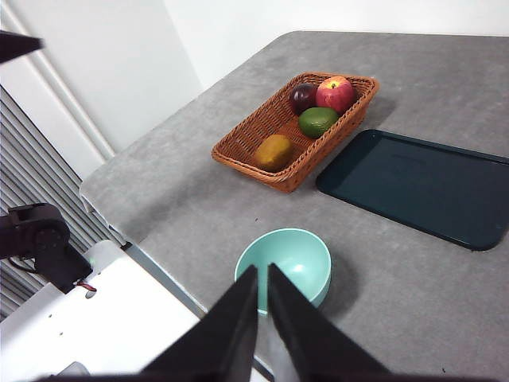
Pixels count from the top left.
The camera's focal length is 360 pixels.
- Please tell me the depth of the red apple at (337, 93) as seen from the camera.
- approximately 63.4 cm
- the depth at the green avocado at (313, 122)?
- approximately 62.8 cm
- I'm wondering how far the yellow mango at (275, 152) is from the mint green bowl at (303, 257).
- approximately 20.3 cm
